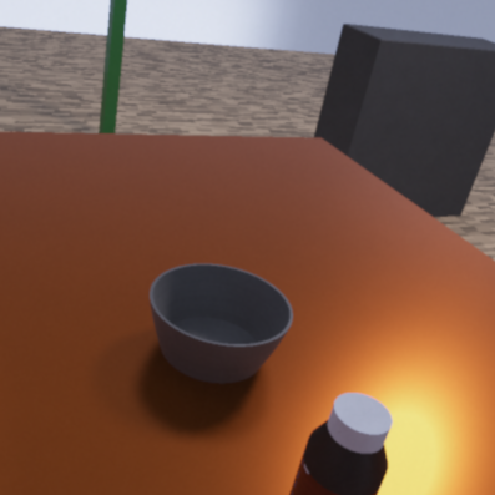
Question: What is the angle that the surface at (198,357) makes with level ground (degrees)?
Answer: 73

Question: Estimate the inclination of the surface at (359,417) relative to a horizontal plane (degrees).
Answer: 0

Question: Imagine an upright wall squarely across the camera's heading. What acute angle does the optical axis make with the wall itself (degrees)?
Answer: 63

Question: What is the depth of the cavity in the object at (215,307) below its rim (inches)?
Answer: 1.7

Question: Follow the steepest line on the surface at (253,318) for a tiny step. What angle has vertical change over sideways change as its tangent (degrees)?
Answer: 71

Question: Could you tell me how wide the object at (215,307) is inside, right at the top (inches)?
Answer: 4.1

